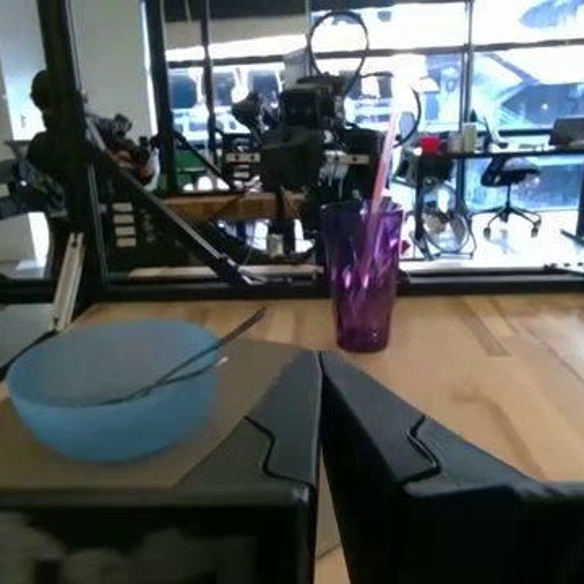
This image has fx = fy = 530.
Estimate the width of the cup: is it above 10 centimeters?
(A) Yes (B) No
(B)
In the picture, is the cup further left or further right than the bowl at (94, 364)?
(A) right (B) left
(A)
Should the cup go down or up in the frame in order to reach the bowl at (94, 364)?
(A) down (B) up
(A)
